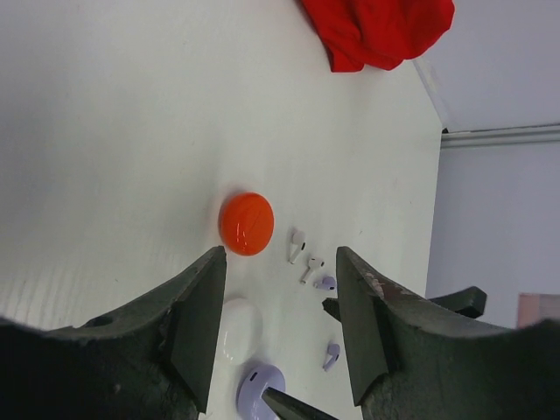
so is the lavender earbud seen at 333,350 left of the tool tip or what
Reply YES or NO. NO.
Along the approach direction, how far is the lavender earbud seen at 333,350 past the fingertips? Around 4.6 centimeters.
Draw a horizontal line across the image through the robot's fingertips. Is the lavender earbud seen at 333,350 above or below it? Below.
